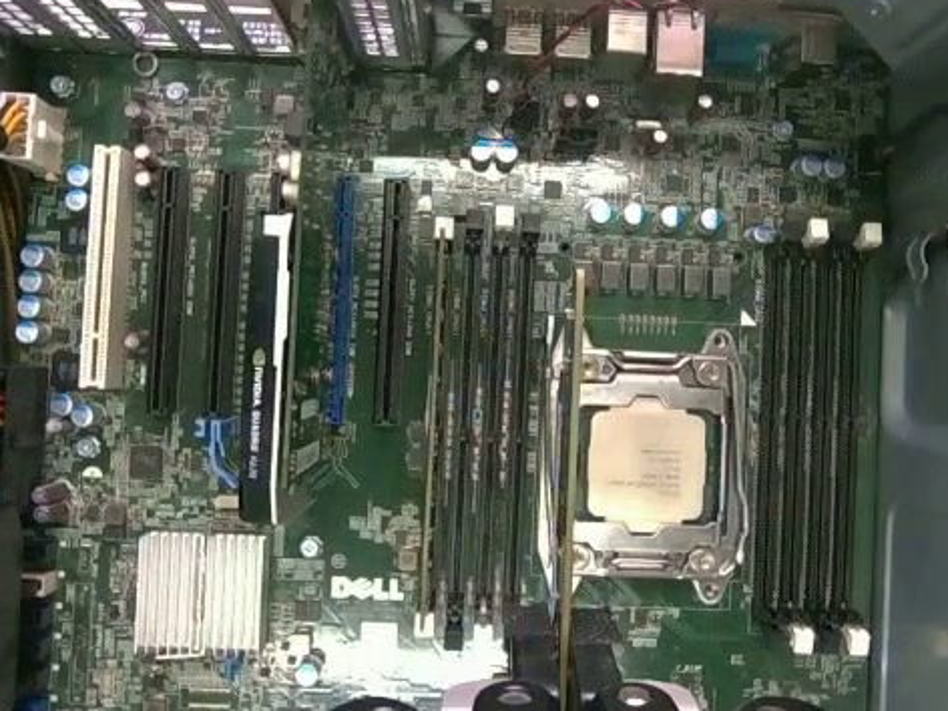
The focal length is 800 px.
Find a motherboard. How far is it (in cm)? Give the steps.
Position in the image: (336, 306)
Edge pixels: (52, 417), (875, 379)
Apparent span = √((875 − 52)² + (417 − 379)²) = 824 px
Actual span ≈ 30.4 cm
Depth = focal length × actual span ÷ apparent span = 800 × 30.4 ÷ 824 = 29.5 cm
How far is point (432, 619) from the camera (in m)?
0.28
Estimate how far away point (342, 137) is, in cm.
27.4
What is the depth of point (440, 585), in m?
0.29
